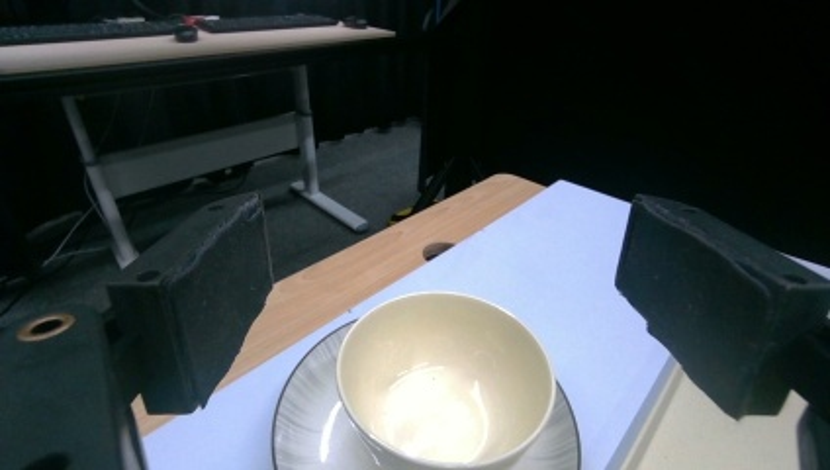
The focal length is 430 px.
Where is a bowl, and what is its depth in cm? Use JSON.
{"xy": [447, 380], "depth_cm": 30.3}
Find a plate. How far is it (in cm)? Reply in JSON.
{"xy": [318, 445], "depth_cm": 25.9}
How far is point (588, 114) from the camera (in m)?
0.965
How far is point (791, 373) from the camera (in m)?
0.065
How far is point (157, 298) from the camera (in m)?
0.060
